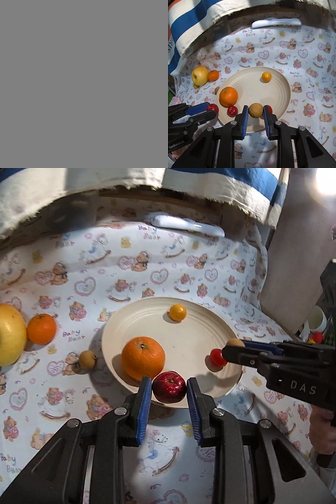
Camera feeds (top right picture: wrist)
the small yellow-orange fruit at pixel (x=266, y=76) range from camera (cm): 21.2
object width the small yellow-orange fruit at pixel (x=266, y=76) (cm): 2.7
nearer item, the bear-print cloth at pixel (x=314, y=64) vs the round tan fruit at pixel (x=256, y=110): round tan fruit
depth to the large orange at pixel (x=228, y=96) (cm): 17.7
